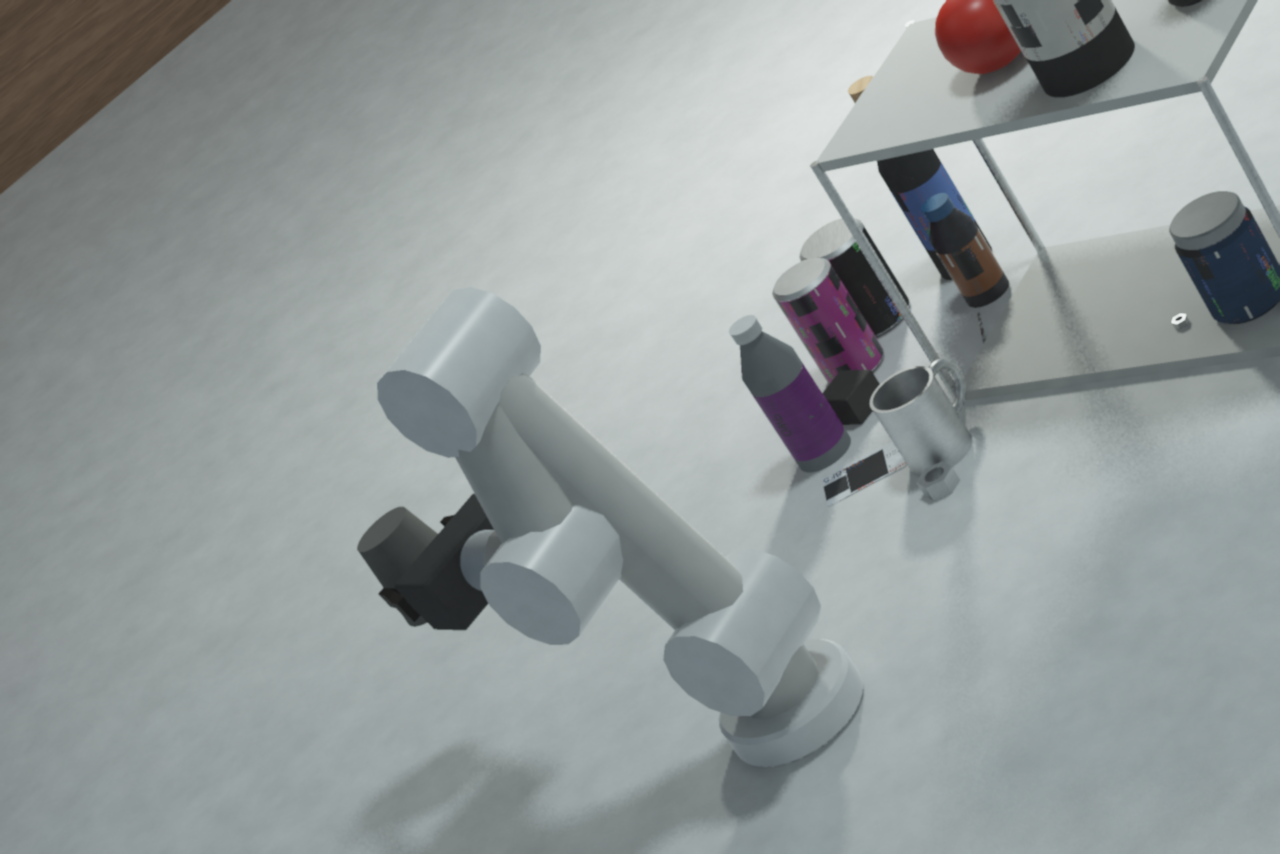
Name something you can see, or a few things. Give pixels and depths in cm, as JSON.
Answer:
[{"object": "mug", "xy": [923, 415], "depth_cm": 272.2}, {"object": "bottle", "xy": [964, 252], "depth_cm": 292.4}]

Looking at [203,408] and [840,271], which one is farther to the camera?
[203,408]

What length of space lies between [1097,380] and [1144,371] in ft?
0.173

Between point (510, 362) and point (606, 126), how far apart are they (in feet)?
4.836

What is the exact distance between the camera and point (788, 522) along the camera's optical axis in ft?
9.284

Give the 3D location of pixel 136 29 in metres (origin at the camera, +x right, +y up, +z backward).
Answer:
(-0.891, 0.704, -5.213)

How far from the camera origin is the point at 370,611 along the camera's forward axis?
3149 mm

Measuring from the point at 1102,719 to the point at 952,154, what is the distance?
1.071 meters

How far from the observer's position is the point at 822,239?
3.008 meters

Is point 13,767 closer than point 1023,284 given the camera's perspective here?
No

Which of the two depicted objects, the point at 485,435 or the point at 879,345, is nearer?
the point at 485,435

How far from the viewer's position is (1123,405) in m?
2.675

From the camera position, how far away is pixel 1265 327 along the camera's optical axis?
2630 mm

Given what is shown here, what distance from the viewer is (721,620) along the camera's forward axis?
2.467 metres

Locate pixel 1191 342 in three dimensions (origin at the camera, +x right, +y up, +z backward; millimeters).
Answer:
(501, 77, -2676)

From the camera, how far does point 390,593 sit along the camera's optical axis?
104.67 inches

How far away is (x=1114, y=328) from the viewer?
9.076 ft

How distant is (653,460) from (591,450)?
2.035ft
